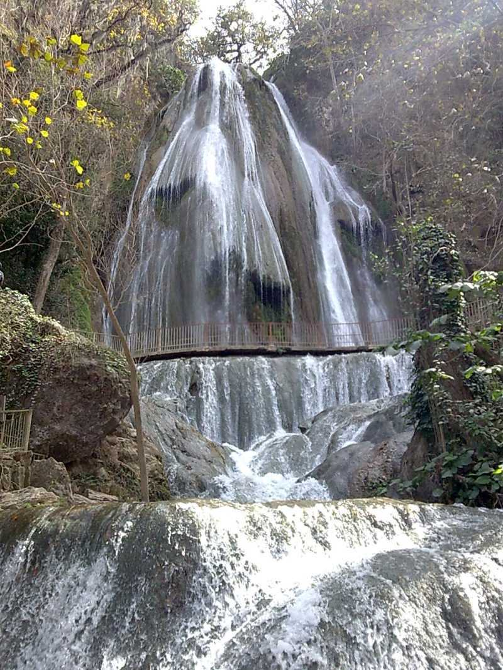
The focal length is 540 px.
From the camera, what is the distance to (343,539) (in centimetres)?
445

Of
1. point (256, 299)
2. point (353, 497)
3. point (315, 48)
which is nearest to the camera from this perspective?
point (353, 497)

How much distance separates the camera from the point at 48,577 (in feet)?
13.1

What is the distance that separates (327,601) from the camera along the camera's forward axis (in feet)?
11.6

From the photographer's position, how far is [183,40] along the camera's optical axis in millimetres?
27531

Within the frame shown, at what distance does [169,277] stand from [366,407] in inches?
342

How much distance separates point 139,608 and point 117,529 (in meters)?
0.59

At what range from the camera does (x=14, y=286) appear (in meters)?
12.9

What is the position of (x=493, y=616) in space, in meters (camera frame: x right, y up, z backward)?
(1.59, -1.86, -3.59)

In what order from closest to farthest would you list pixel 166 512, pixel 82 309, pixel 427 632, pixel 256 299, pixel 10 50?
1. pixel 427 632
2. pixel 166 512
3. pixel 10 50
4. pixel 82 309
5. pixel 256 299

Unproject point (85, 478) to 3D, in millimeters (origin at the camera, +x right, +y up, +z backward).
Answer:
(-2551, -2209, -8352)

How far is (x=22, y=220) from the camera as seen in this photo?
41.8ft

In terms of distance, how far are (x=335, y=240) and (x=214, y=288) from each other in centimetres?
641

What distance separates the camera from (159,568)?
12.6 feet

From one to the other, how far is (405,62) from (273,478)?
11.2 m

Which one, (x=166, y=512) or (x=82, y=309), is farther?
(x=82, y=309)

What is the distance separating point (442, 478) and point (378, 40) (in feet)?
45.1

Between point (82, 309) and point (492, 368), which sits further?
point (82, 309)

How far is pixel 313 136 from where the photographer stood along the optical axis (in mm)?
24688

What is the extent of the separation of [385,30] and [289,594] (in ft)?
58.2

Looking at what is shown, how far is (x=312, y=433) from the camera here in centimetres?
1165

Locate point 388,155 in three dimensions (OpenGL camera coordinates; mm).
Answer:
(4984, 6524, -19750)

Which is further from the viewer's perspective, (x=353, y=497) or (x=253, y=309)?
(x=253, y=309)
